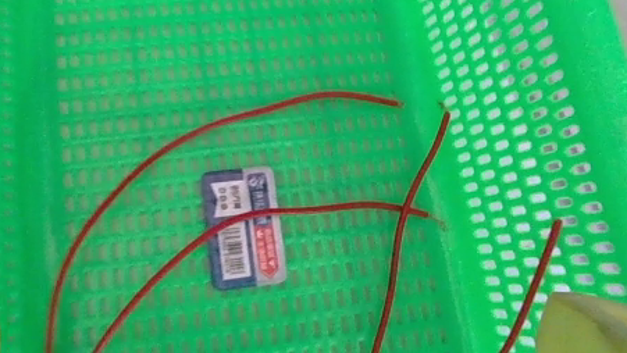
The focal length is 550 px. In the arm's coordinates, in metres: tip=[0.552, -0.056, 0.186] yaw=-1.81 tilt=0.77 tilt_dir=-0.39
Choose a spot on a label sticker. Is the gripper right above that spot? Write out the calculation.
Label sticker: at (245, 230)
Going straight down, the gripper lands at: (216, 301)
Error right in the picture ≈ 0.013 m
Error up in the picture ≈ 0.032 m
Picture right, in the arm's axes = (cos(yaw), sin(yaw)) = (cos(-1.81), sin(-1.81)) = (-0.237, -0.972)
Picture up, in the arm's axes = (-sin(yaw), cos(yaw)) = (0.972, -0.237)
Move = error right · picture right + error up · picture up = 0.013 · (-0.237, -0.972) + 0.032 · (0.972, -0.237) = (0.028, -0.020) m
Target = tip + move = (0.552, -0.056) + (0.028, -0.020) = (0.580, -0.076) m
Length of the move = √(0.028² + (-0.020)²) = 0.034 m
Lined up (within 0.02 m)? 0.034 ≥ 0.02, so no
